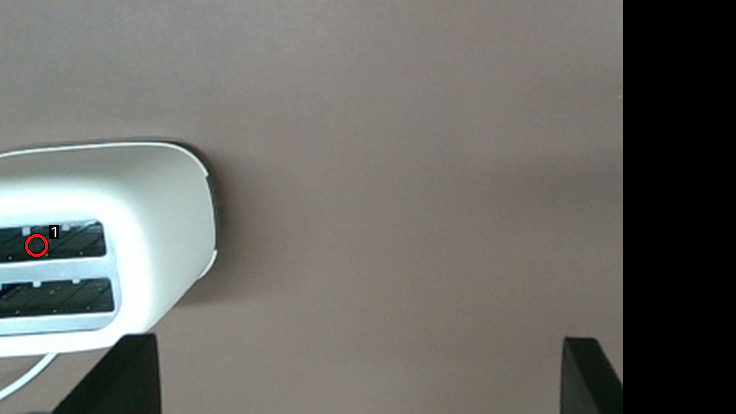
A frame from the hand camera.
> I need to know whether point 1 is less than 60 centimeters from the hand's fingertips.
Yes
